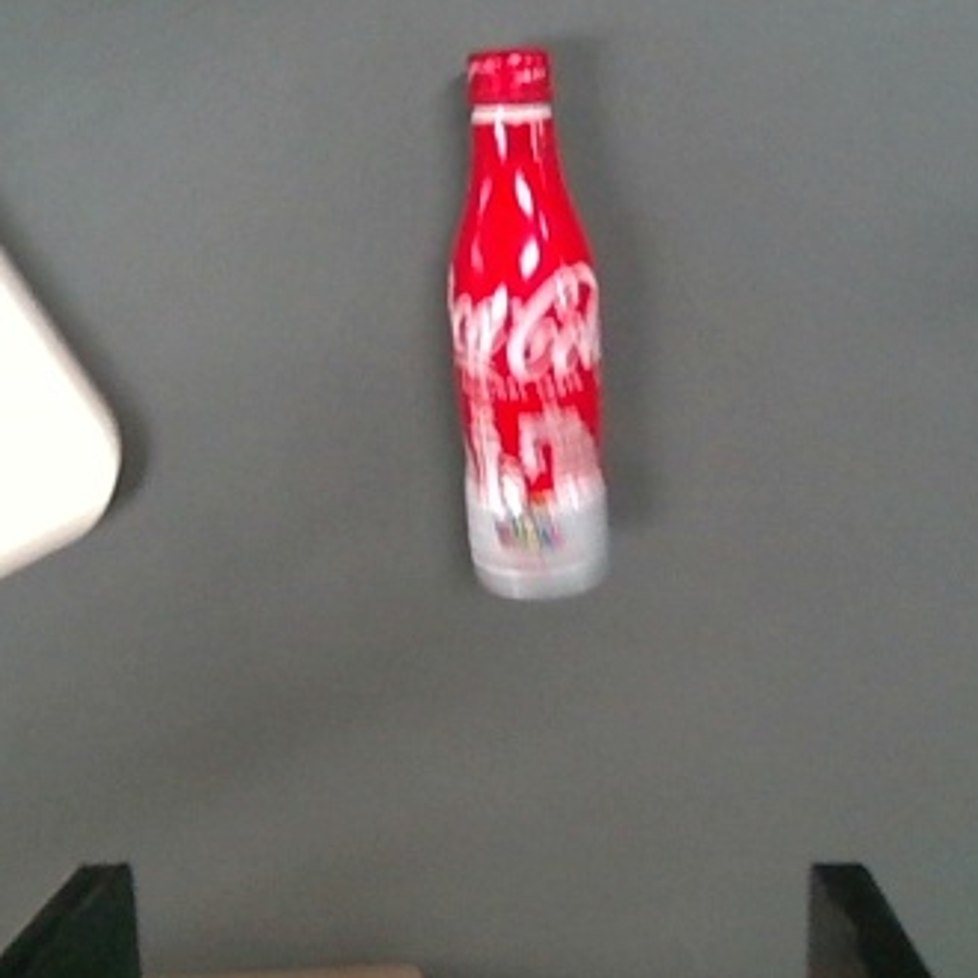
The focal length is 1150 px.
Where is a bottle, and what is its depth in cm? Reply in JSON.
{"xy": [523, 291], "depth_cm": 37.3}
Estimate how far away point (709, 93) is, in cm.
39.7
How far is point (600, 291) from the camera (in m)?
0.421
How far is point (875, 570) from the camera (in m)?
0.469
